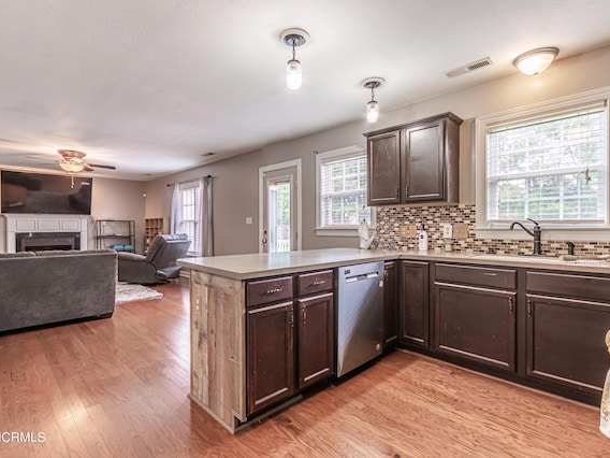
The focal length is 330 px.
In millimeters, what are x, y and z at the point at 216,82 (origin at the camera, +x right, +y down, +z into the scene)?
(-823, -1358, 3042)

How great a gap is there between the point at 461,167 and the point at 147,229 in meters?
8.38

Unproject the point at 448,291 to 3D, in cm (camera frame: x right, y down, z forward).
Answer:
(118, 52, 278)

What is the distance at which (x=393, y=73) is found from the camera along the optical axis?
2946mm

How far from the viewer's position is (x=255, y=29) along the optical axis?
2223 mm

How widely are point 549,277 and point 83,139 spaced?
5.89m

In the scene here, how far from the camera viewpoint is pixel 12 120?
397 centimetres

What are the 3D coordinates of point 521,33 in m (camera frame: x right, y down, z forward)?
(1.50, -1.36, 2.36)

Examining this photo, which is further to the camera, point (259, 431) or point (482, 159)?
point (482, 159)

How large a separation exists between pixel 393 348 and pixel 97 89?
378 cm

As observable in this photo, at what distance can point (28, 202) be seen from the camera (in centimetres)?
732

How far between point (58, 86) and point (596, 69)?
15.0 ft

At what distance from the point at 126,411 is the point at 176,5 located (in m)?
2.51

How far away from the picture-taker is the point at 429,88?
3.27m

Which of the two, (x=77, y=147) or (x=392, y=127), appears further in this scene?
(x=77, y=147)

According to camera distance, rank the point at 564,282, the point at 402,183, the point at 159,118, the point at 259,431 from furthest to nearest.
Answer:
1. the point at 159,118
2. the point at 402,183
3. the point at 564,282
4. the point at 259,431

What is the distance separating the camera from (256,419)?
6.45ft

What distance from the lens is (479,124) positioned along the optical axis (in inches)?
124

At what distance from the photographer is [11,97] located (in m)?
3.26

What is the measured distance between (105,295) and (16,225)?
534 centimetres

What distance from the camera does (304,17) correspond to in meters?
2.12

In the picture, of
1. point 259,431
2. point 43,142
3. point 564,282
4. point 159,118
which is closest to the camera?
point 259,431

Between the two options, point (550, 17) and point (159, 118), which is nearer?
point (550, 17)
